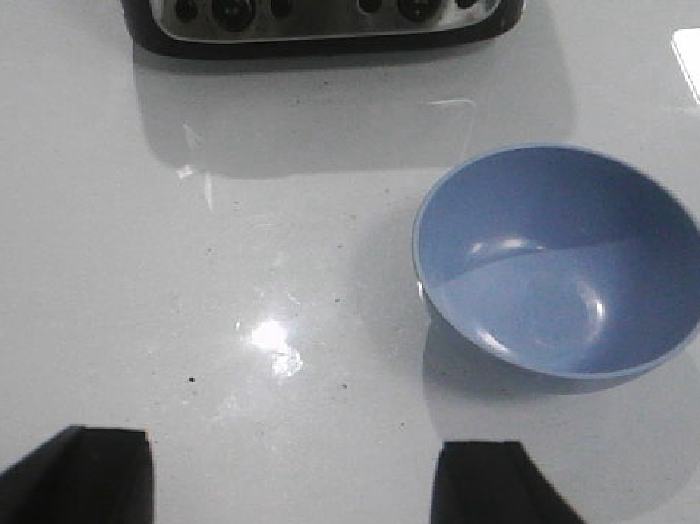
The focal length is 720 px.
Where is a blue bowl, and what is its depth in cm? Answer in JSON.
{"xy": [558, 256], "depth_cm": 39.1}
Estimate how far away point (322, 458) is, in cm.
34.2
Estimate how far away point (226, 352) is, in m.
0.38
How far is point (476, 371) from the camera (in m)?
0.36
